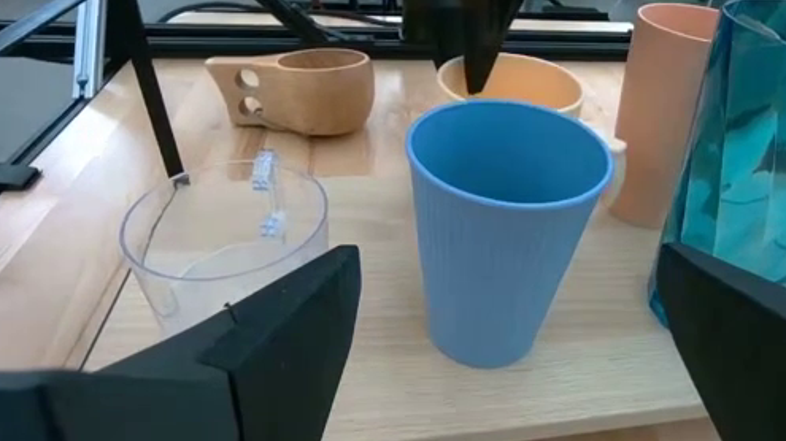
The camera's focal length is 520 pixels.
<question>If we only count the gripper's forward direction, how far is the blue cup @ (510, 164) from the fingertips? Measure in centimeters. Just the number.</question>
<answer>13.9</answer>
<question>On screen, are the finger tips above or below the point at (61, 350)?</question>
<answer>above</answer>
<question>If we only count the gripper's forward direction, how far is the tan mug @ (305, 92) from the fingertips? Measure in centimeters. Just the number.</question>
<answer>35.8</answer>
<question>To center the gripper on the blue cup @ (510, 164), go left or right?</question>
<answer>right</answer>
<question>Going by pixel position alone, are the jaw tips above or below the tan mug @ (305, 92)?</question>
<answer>below</answer>
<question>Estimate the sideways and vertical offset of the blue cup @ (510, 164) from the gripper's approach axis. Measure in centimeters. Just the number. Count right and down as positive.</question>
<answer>(1.4, 2.6)</answer>
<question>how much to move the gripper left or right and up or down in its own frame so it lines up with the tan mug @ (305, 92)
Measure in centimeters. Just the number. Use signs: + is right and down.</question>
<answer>(-14.8, 3.5)</answer>
